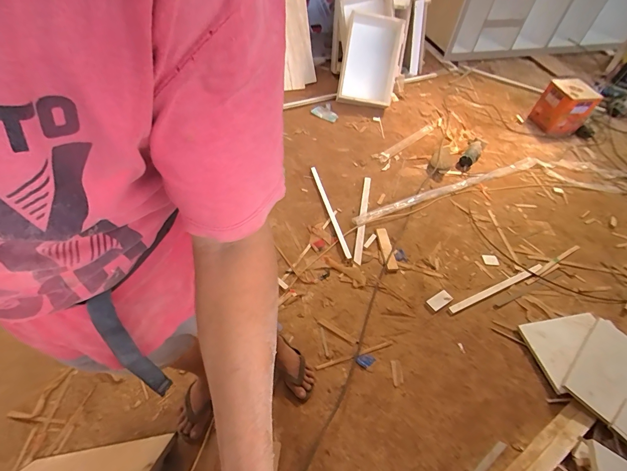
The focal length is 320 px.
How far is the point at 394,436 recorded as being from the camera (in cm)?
98.0

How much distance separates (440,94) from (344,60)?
2.347 feet

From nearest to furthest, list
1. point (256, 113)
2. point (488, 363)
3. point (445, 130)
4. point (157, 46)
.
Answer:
point (157, 46) < point (256, 113) < point (488, 363) < point (445, 130)

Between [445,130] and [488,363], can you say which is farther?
[445,130]

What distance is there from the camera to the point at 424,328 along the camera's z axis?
1.21 metres

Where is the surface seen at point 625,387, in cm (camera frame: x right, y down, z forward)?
(97.9, 47.7, 101.8)

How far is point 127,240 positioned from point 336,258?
1121mm

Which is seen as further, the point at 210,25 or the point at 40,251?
the point at 40,251

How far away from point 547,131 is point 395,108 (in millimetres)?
1014

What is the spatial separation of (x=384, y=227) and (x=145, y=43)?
141.6 centimetres

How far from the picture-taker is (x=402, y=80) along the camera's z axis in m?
2.19

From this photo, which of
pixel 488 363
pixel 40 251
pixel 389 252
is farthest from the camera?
pixel 389 252

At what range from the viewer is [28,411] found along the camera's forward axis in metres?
0.97

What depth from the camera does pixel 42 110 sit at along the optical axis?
0.15 metres

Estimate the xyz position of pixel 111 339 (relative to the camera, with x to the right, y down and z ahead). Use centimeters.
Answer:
(-22.2, 11.4, 35.7)

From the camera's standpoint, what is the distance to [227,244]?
10.84 inches

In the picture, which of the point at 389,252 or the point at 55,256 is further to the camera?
the point at 389,252

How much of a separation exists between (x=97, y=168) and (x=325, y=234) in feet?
4.18

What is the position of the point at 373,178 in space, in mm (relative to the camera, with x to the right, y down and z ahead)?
(323, -307, 1737)

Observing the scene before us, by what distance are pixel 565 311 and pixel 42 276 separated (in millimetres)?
1595

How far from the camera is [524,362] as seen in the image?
3.721ft

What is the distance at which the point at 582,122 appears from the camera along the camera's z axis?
198.7cm

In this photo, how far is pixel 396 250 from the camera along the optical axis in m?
1.42
